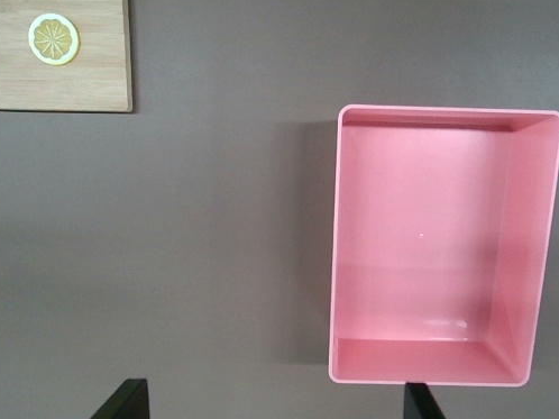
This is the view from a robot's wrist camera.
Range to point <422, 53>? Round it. 0.54m
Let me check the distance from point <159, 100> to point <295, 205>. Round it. 0.22m
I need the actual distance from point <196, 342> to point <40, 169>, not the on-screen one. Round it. 0.31m
